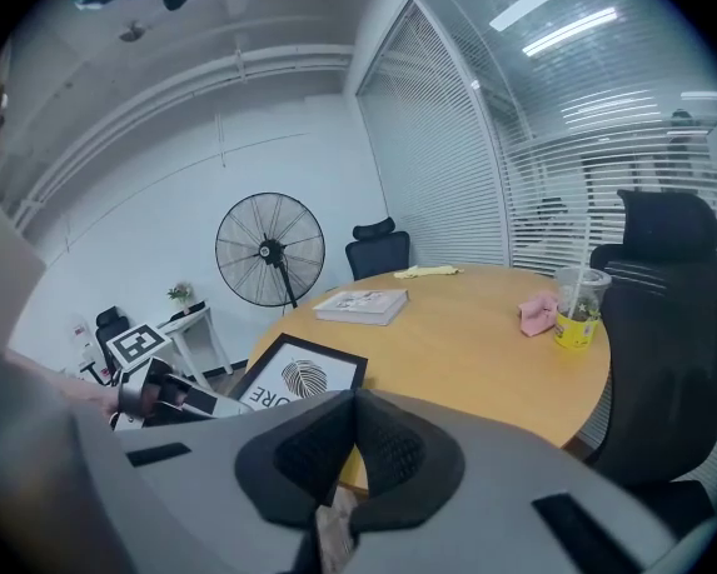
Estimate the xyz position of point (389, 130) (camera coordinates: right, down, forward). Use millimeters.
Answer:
(242, -1224, 1235)

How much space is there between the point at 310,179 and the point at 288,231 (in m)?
0.77

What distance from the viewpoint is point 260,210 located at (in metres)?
1.18

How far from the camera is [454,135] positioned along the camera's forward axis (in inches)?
30.30

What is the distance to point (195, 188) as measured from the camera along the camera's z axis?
55.34 inches

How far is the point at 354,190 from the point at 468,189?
117.1 centimetres

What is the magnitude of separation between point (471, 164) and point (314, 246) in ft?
3.41

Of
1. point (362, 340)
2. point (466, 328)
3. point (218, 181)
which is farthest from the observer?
point (218, 181)

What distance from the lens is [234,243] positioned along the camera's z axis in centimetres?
116.1

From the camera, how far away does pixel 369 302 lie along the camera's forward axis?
0.57 meters

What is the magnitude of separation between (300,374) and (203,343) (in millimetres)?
2153

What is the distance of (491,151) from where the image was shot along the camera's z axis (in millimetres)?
637

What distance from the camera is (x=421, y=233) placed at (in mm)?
1330

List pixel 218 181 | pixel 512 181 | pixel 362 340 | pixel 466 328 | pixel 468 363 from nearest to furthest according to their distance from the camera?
pixel 468 363 → pixel 466 328 → pixel 362 340 → pixel 512 181 → pixel 218 181

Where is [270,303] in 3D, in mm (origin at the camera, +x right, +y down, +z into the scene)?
(-648, 117, 1321)

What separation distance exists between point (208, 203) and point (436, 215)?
2.01 metres

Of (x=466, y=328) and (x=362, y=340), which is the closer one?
(x=466, y=328)

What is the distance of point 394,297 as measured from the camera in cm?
55.4

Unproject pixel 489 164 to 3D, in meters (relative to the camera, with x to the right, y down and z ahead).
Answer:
(0.589, -0.559, 0.670)

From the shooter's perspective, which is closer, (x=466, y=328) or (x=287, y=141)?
(x=466, y=328)

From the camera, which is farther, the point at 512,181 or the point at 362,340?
the point at 512,181

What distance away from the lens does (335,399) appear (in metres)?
0.09

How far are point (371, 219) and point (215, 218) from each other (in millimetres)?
1513
